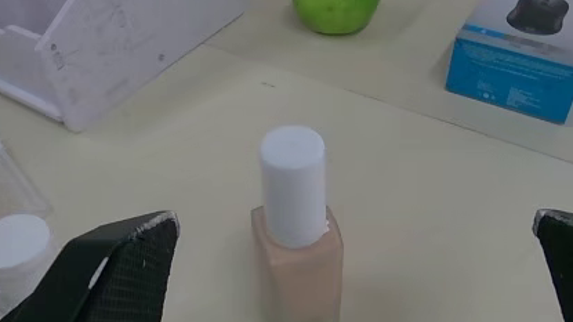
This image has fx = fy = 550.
Which has the shorter real-world length, the beige bottle or the white cap at (x=293, y=151)?
white cap
Tell me whether the black compact has to head closer to the camera or farther from the camera to reach the white cap at (x=293, y=151).
closer
From the white cap at (x=293, y=151), in which camera directions and by how much does the beige bottle at (x=297, y=234) lie? Left/right, up/down, forward/back please. (Unit: cm) Use signs: + is right and up and forward.
(0.1, -3.1, 1.8)
In which direction, left or right, would the black compact need to slide to be horizontally centred in this wrist-camera image?
left
Answer up or down. In the frame, which way is the black compact from the beige bottle?
up
